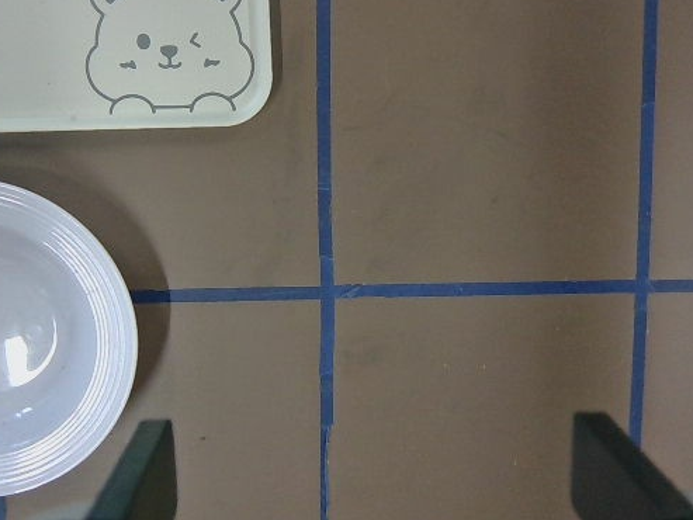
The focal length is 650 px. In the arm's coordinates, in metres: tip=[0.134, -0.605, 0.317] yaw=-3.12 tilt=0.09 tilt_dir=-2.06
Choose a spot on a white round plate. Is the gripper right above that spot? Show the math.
White round plate: pixel (3, 328)
Where the gripper would land: (320, 259)
Offset right in the picture ≈ -0.229 m
Offset up in the picture ≈ -0.042 m
Picture right, in the arm's axes = (cos(yaw), sin(yaw)) = (cos(-3.12), sin(-3.12)) = (-1.000, -0.022)
Picture up, in the arm's axes = (-sin(yaw), cos(yaw)) = (0.022, -1.000)
Move = offset right × picture right + offset up × picture up = -0.229 × (-1.000, -0.022) + (-0.042) × (0.022, -1.000) = (0.228, 0.047) m
Goal = tip + move = (0.134, -0.605) + (0.228, 0.047) = (0.362, -0.558) m
Distance to move = √(0.228² + 0.047²) = 0.233 m
Lined up (within 0.02 m)? 0.233 ≥ 0.02, so no
